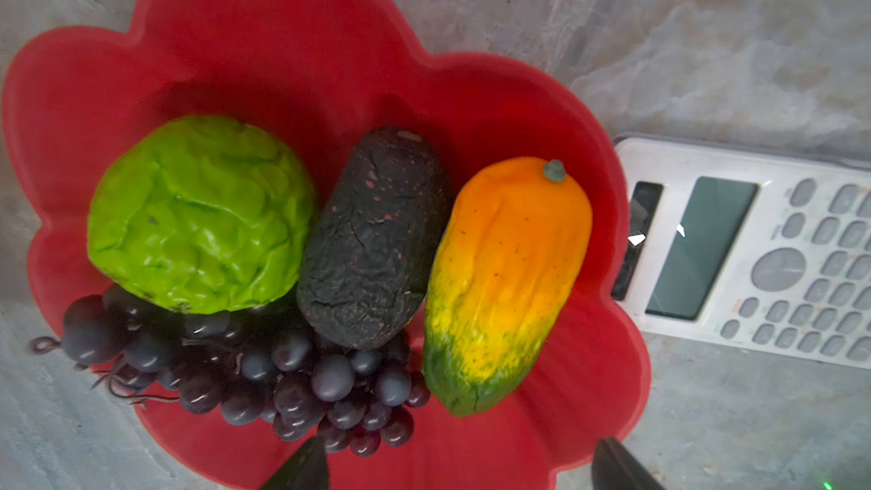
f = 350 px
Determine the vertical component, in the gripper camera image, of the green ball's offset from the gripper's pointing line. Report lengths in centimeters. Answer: The green ball is 5.0 cm up.
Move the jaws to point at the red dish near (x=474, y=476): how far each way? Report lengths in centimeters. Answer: It needs 0.9 cm right and 9.5 cm down.
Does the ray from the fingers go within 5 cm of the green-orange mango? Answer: yep
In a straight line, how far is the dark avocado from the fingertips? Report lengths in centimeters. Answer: 6.7 cm away.
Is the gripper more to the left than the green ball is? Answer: nope
